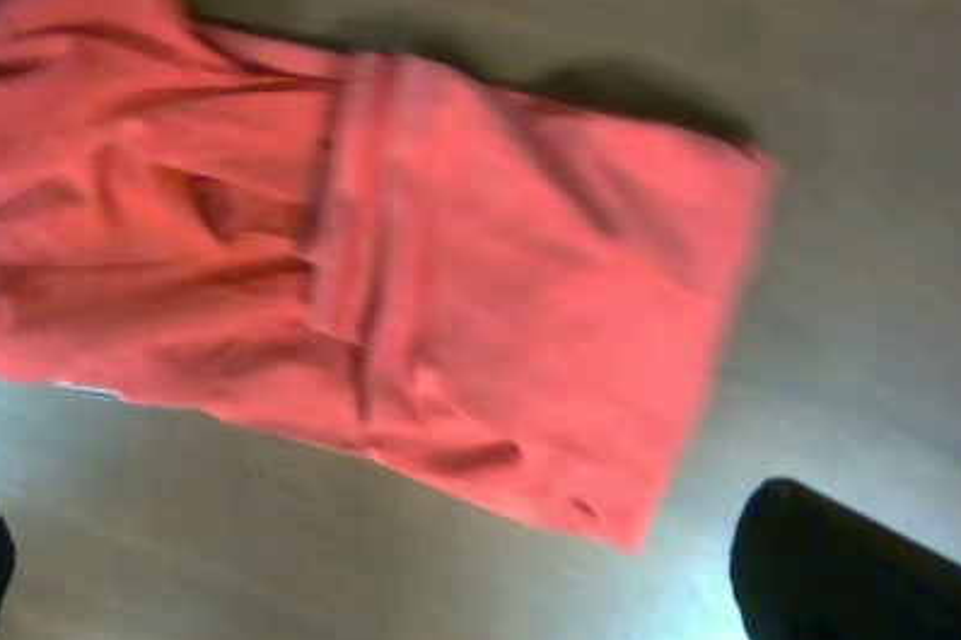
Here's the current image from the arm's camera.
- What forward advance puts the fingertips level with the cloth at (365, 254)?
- Around 0.250 meters to go.
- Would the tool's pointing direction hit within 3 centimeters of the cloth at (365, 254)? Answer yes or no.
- No
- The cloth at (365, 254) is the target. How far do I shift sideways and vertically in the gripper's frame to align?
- Move the gripper 0.002 meters to the left and 0.058 meters down.
